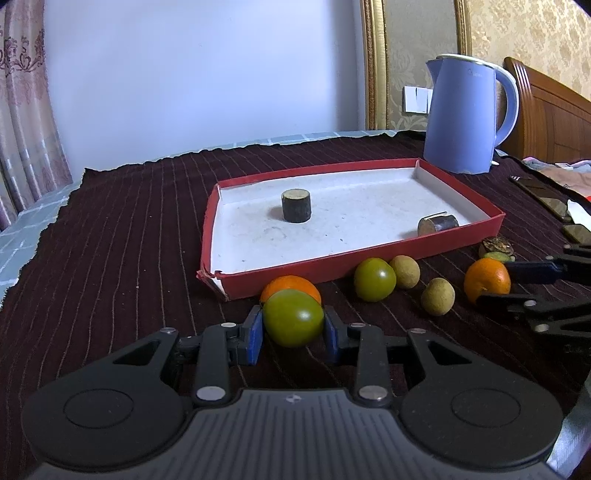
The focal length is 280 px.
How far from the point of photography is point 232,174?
1.528 ft

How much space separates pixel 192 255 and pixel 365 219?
0.197 meters

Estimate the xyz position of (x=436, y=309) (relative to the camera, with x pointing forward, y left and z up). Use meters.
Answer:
(0.183, -0.107, -0.048)

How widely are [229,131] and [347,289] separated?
2.743 feet

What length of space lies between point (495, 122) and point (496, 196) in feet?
0.626

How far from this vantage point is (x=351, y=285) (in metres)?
0.229

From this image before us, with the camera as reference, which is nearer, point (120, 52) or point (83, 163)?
point (120, 52)

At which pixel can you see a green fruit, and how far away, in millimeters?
(292, 318), 127 millimeters

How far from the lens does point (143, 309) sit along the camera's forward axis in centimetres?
21.4

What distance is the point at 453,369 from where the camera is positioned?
64 mm

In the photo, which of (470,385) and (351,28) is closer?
(470,385)

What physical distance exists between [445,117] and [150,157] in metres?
0.953

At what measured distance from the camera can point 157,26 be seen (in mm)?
630

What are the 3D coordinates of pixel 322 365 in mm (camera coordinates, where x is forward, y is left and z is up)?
(166, -19, -77)

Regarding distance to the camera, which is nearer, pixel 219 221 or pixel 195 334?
pixel 195 334

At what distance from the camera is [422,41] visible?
2.084 feet

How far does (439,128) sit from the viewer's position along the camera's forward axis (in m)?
0.435

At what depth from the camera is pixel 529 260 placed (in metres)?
0.224
